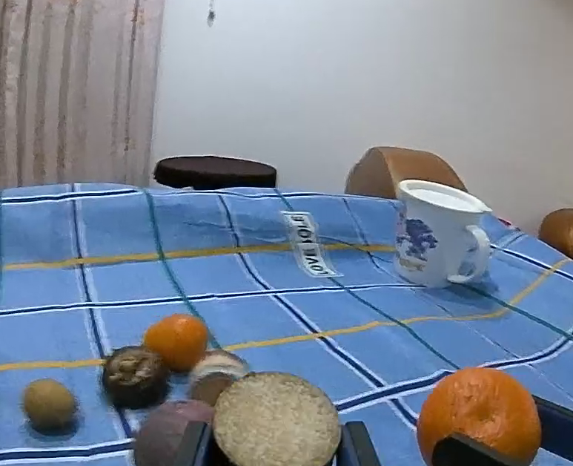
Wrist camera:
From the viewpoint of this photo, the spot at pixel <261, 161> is 2.67 m away.
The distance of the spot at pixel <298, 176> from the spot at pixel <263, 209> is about 2.21 m.
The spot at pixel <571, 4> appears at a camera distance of 2.17 m.
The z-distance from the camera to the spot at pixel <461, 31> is 2.33 m.
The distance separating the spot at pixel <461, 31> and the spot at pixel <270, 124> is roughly 1.25 m.
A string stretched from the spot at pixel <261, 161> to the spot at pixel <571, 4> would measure 2.23 m.
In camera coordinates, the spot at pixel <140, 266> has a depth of 0.40 m.
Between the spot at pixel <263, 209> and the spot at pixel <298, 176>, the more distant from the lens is the spot at pixel <298, 176>.
